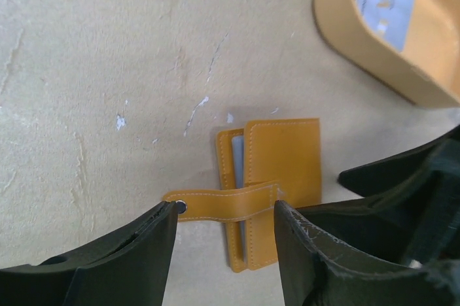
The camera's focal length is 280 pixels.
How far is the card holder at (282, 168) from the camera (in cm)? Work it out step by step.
Real span ≈ 9.9 cm
Edges: (224, 223), (314, 119)
Span in the image = √((314 - 224)² + (223 - 119)²) = 138 px
Distance from the camera = focal length · real span / span in the image = 280 · 9.9 / 138 = 20.1 cm
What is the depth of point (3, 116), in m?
0.144
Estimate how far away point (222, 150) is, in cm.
19.0
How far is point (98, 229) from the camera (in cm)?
16.8
